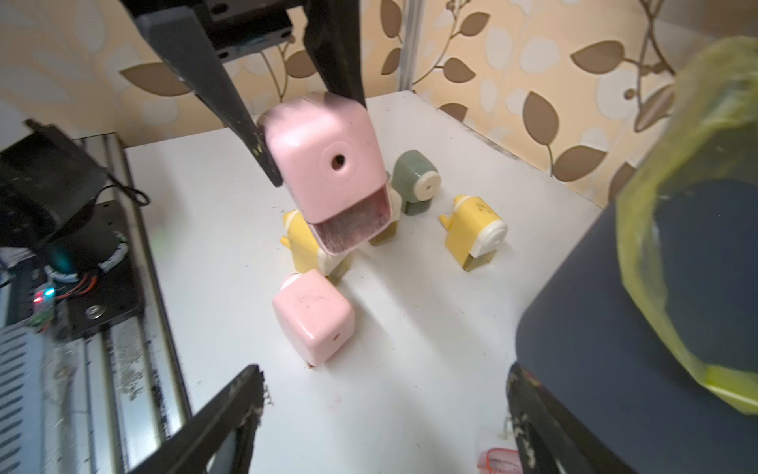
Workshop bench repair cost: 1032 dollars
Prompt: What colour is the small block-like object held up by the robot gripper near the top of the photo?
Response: Light pink

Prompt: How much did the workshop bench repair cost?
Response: 1032 dollars

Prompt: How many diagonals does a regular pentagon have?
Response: A regular pentagon has five diagonals.

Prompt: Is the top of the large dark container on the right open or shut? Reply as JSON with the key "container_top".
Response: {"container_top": "open"}

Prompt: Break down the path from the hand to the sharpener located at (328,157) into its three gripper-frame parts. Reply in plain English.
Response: The three-part move needed to put the fingertips on the sharpener located at (328,157) is 30 mm to the left, 60 mm up and 71 mm forward.

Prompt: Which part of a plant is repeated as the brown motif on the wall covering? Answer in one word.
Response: Leaves

